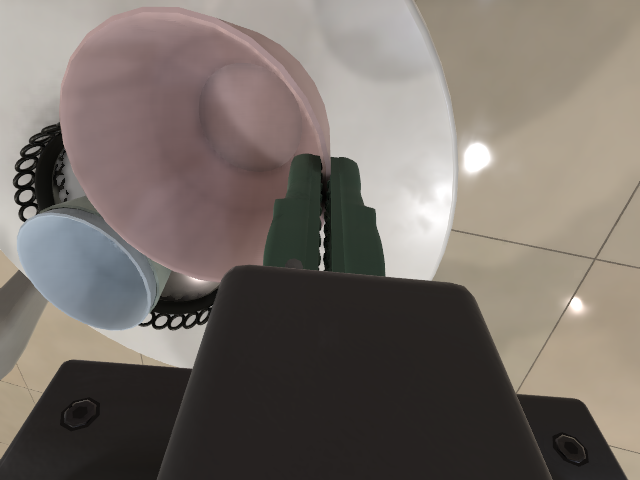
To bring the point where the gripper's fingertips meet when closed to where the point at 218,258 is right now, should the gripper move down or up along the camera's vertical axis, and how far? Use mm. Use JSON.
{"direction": "down", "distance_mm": 34}

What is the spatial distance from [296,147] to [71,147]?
3.90 inches

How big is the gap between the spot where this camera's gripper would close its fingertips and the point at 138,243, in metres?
0.090

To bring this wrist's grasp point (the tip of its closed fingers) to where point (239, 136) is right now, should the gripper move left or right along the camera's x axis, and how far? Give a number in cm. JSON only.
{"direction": "left", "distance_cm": 4.3}

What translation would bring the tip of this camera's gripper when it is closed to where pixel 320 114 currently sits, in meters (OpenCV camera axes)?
(-0.001, -0.020, -0.013)

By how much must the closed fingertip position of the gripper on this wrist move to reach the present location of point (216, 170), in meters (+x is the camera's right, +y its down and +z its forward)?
(-0.057, -0.011, 0.058)

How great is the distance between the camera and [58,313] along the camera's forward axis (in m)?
1.236

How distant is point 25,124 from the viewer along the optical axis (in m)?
0.354

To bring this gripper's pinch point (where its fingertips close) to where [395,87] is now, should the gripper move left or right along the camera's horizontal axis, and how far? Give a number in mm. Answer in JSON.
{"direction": "right", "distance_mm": 48}

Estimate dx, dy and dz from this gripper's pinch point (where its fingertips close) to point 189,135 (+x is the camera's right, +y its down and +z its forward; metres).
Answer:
(-0.069, -0.028, 0.050)

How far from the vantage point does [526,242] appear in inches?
30.87

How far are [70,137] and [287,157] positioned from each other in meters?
0.097

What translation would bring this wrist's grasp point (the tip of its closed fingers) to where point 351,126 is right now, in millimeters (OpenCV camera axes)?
(21, -53, 126)

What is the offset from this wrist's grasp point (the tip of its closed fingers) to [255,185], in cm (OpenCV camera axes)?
(-3.6, -0.3, 5.7)

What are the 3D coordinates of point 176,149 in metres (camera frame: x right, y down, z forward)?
(-0.073, -0.046, 0.215)

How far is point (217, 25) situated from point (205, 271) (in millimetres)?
104

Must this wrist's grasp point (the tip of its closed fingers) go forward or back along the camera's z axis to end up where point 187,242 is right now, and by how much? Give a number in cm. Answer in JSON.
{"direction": "forward", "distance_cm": 3.4}

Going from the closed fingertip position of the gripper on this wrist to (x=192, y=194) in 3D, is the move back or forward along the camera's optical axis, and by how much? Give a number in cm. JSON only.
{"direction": "forward", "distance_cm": 5.1}

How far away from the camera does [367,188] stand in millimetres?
315

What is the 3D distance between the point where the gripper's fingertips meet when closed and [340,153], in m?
0.144
